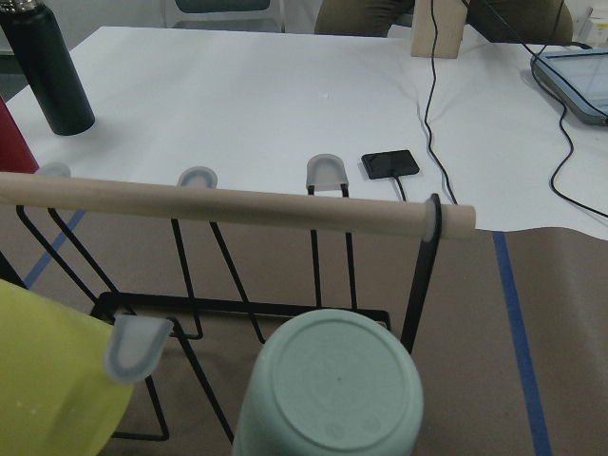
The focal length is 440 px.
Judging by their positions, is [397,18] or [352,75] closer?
[352,75]

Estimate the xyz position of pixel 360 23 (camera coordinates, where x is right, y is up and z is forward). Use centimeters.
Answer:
(13.3, 48.7, 104.0)

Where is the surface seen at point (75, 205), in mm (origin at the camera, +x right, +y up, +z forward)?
(-96, 10, 185)

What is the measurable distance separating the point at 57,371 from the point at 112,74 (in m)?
0.831

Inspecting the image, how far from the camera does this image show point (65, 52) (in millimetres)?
656

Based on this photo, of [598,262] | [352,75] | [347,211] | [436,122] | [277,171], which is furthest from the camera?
[352,75]

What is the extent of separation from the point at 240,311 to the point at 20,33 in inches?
21.20

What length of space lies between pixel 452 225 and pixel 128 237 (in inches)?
13.04

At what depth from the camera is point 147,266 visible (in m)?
0.388

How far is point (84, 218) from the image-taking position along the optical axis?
434mm

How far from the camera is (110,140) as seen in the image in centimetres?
70.8

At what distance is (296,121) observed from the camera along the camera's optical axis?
29.06 inches

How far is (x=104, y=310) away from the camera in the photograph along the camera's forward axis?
1.146 feet

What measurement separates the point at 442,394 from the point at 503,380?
45 mm

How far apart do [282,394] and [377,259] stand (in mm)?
255

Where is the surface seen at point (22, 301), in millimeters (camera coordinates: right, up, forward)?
(-118, -30, 184)

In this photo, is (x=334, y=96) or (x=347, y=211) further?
(x=334, y=96)

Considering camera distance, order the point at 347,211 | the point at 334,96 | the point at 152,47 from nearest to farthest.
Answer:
1. the point at 347,211
2. the point at 334,96
3. the point at 152,47

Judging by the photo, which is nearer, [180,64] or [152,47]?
[180,64]

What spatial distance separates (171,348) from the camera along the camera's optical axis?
328 mm

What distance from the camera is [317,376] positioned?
148mm

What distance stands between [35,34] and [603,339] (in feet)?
2.453

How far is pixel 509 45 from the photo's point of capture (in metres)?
0.936
